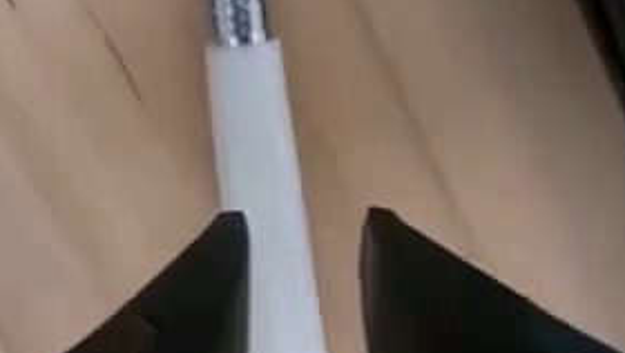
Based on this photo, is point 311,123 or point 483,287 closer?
point 483,287

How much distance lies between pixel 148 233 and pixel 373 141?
0.048 m

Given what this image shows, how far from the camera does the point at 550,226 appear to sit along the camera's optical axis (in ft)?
0.471

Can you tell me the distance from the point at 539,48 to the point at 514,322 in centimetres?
7.2

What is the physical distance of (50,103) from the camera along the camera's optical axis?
134mm

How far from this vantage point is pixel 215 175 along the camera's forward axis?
0.139 metres

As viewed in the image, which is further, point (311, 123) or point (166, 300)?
point (311, 123)

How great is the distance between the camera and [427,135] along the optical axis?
0.451 feet

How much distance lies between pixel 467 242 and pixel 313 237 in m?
0.030

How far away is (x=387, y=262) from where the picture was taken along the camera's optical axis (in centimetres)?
9.3

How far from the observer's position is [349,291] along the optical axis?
0.148m

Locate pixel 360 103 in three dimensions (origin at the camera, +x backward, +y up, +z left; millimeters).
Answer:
(-135, 14, -9)

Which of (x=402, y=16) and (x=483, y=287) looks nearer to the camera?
(x=483, y=287)

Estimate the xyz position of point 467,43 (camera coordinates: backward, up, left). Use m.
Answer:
(-0.132, 0.024, -0.028)

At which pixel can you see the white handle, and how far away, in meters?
(264,211), 0.127 meters

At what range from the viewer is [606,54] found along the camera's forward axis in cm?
13.2

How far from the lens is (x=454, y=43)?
132 mm

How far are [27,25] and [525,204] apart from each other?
0.100 metres
